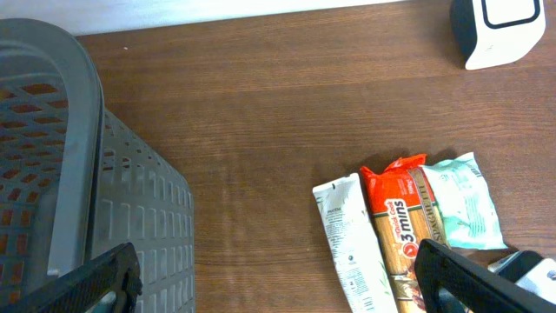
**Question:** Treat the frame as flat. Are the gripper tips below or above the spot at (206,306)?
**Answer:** above

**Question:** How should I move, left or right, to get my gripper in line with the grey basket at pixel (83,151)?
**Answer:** left

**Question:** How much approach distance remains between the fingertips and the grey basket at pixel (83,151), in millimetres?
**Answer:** 62 mm

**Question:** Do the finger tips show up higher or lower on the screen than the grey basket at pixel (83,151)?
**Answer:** lower

